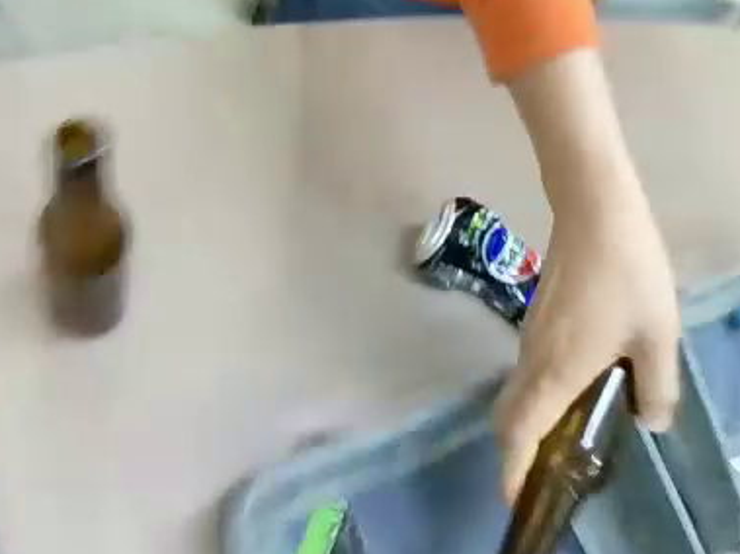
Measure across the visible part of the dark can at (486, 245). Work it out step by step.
True size ≈ 6.1 cm
Endpoints: (465, 289), (499, 219)
Size in the image = sqrt((499 - 465)^2 + (289 - 219)^2) = 78 px
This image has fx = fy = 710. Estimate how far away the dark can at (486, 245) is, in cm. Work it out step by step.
Depth = focal length * true size / size in the image = 710 * 6.1 / 78 = 55.5 cm
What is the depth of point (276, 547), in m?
0.420
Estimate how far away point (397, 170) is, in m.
0.573
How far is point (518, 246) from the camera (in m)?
0.530
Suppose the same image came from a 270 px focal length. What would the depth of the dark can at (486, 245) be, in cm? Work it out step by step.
Depth = focal length * true size / size in the image = 270 * 6.1 / 78 = 21.1 cm
